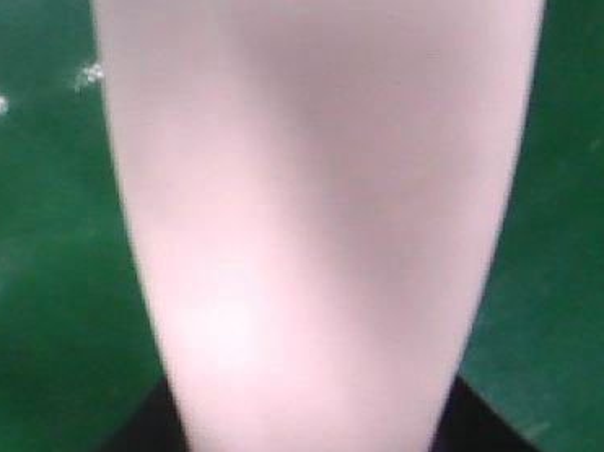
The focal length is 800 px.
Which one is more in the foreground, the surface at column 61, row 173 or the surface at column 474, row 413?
I'd say the surface at column 474, row 413.
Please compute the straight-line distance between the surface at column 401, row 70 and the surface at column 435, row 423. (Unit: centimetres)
Best guess: 4.1 cm.
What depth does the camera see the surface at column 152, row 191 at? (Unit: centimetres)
That's 8.2 cm.
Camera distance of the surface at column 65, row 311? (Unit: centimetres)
Looks like 14.1 cm.
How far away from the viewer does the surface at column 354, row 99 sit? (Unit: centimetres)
The surface at column 354, row 99 sits about 7.2 cm away.
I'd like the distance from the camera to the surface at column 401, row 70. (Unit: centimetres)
Its depth is about 7.2 cm.
